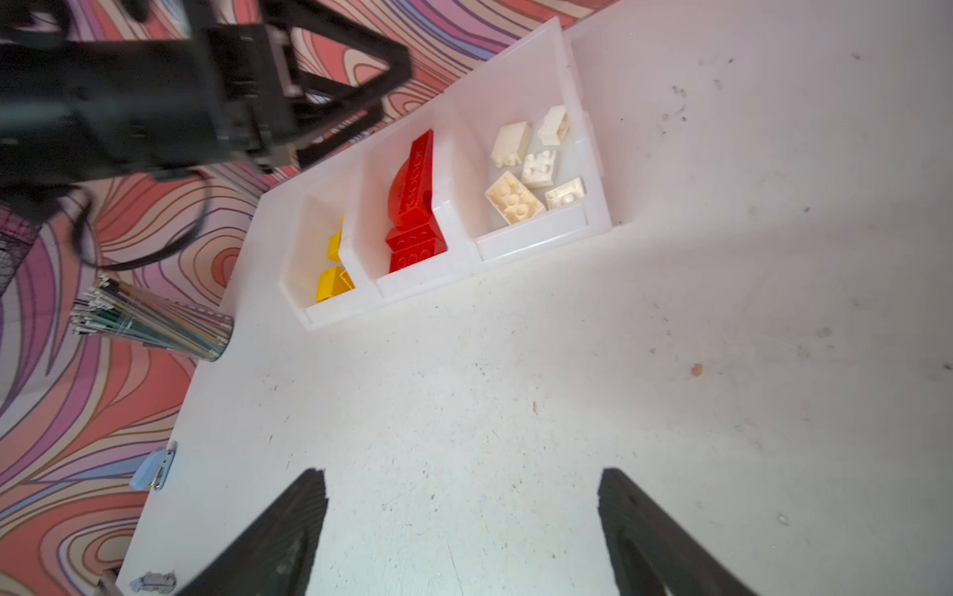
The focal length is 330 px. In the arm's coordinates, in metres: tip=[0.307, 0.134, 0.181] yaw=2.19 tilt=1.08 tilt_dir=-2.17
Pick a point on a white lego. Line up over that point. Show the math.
White lego: pixel (511, 197)
Spot straight below the gripper: (594, 489)
Gap right in the picture ≈ -0.023 m
Gap up in the picture ≈ 0.229 m
Picture right, in the arm's axes = (cos(yaw), sin(yaw)) = (cos(2.19), sin(2.19)) = (-0.580, 0.814)
Picture up, in the arm's axes = (-sin(yaw), cos(yaw)) = (-0.814, -0.580)
Move = gap right * picture right + gap up * picture up = -0.023 * (-0.580, 0.814) + 0.229 * (-0.814, -0.580) = (-0.173, -0.152) m
Goal = tip + move = (0.307, 0.134) + (-0.173, -0.152) = (0.134, -0.018) m
Length of the move = sqrt((-0.173)^2 + (-0.152)^2) = 0.230 m
Lined up to begin with (within 0.02 m)? 0.230 >= 0.02, so no
